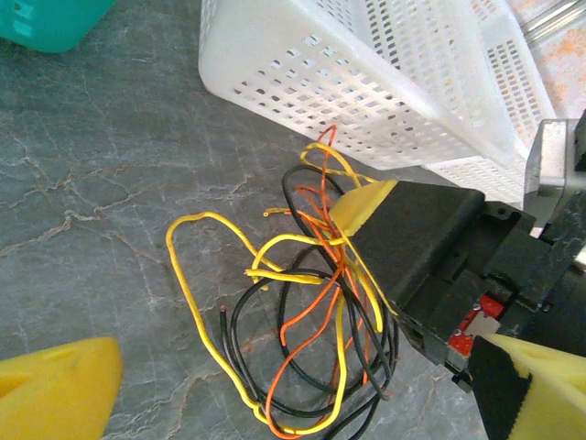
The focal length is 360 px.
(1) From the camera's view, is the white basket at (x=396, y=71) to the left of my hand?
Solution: Nope.
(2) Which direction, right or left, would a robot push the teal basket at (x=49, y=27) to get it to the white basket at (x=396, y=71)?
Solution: Right.
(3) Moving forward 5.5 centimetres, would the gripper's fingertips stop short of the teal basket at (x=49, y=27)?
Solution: Yep.
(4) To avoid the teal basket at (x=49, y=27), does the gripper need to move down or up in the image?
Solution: Down.
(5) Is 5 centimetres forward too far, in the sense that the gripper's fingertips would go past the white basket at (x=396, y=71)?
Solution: Nope.
